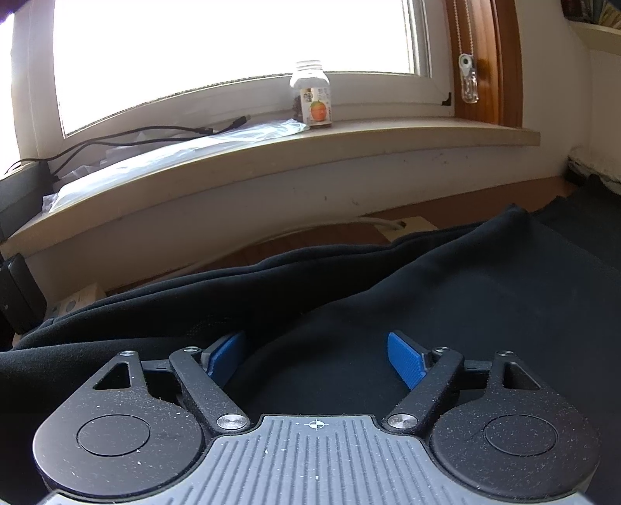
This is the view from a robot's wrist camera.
[INFO] the windowsill @ 271,162 camera distance: 9.2 in.
[INFO] lens-to-surface at 208,148 distance: 8.8 in.
[INFO] measured distance the windowsill @ 271,162 to the surface at 473,212: 10.8 in.
[INFO] depth to the surface at 89,258: 8.9 in.
[INFO] the surface at 510,432 camera depth: 1.8 in.
[INFO] the surface at 385,107 z distance from camera: 15.1 in.
